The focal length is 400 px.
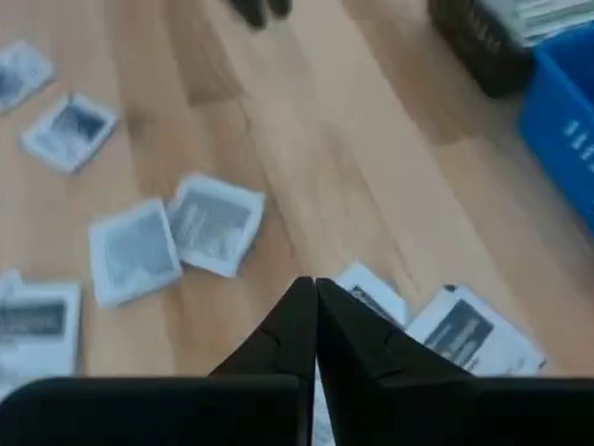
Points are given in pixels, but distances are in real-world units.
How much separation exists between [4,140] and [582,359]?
0.357 meters

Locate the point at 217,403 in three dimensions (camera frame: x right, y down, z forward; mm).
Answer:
(-7, 16, 35)

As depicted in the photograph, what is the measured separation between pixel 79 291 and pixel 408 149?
0.206m

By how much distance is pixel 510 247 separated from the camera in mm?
221

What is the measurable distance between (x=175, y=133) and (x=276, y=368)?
22.6 centimetres

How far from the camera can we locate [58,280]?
0.217 m

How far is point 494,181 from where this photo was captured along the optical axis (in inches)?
9.35

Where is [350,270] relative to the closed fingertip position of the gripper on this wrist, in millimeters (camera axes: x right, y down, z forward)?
(24, 6, 106)

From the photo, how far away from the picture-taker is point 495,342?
7.83 inches

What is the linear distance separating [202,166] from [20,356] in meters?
0.139

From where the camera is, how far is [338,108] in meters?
0.262

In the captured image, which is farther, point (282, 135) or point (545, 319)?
point (282, 135)

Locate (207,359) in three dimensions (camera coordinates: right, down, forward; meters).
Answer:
(-0.045, 0.068, 0.199)

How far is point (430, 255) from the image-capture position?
0.220 m

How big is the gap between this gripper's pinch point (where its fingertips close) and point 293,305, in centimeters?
2.4

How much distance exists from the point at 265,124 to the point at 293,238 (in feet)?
0.267

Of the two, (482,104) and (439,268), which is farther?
(482,104)

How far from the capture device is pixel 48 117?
0.265 m

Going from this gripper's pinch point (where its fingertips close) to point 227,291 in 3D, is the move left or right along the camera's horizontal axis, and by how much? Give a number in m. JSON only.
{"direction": "left", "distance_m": 0.042}

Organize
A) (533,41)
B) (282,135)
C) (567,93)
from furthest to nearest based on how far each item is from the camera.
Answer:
1. (282,135)
2. (533,41)
3. (567,93)

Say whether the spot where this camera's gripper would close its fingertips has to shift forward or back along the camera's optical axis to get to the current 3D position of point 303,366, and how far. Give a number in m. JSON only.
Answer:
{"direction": "back", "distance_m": 0.048}

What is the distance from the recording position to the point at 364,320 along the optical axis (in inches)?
3.14

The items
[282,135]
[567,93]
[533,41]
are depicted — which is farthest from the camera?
[282,135]

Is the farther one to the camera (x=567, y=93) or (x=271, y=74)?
(x=271, y=74)

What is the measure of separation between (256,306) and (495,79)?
0.190 metres

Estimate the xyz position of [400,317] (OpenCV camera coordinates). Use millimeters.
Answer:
(51, 47, 204)

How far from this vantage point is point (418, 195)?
0.771 feet
